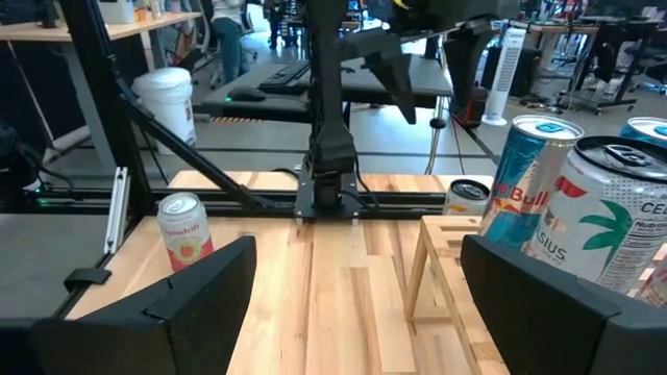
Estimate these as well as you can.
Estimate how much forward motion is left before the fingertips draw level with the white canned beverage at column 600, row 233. 63mm
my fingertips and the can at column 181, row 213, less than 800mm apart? yep
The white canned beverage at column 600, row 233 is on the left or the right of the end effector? right
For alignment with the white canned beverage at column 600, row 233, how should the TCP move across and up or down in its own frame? right by 133mm, down by 29mm
